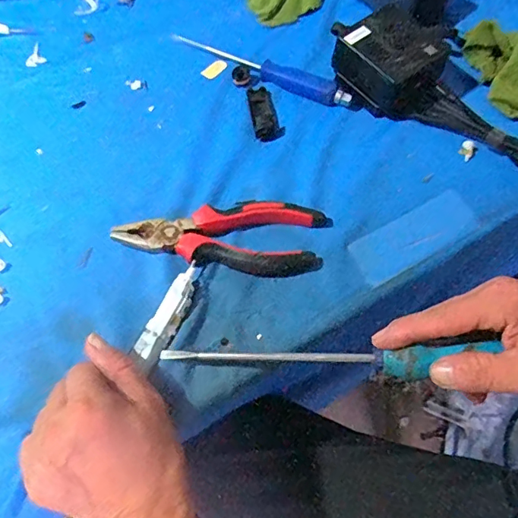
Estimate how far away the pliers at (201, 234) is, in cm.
38.9
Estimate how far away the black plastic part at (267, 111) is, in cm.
45.2
